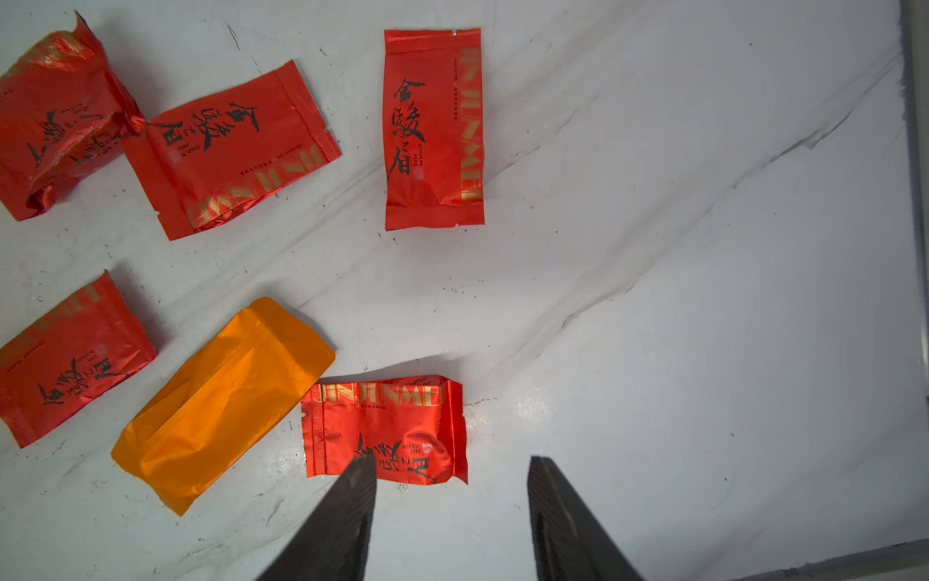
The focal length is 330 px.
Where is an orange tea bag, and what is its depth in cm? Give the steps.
Pixel: (247, 378)
Edges: (184, 364), (257, 441)
Apparent size = √((257 − 184)² + (441 − 364)²) = 106 px
True size ≈ 6.1 cm
Distance from the camera = focal length × true size / apparent size = 330 × 6.1 / 106 = 19.0 cm
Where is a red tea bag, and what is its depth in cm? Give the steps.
Pixel: (433, 85)
Edges: (430, 30), (435, 227)
Apparent size = √((435 − 430)² + (227 − 30)²) = 197 px
True size ≈ 10.9 cm
Distance from the camera = focal length × true size / apparent size = 330 × 10.9 / 197 = 18.3 cm
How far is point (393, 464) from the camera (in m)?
0.191
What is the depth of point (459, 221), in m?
0.175
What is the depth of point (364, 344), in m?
0.200
